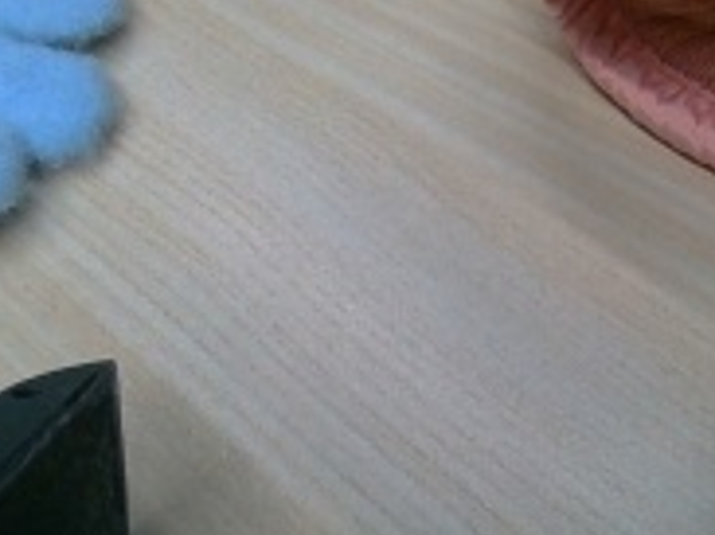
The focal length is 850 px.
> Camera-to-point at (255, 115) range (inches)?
5.4 inches.
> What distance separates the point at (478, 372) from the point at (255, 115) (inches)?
2.2 inches.
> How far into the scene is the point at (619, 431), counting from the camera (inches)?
4.2 inches.
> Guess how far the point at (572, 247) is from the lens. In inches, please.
4.8 inches.
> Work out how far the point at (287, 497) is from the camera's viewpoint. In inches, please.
4.1 inches.
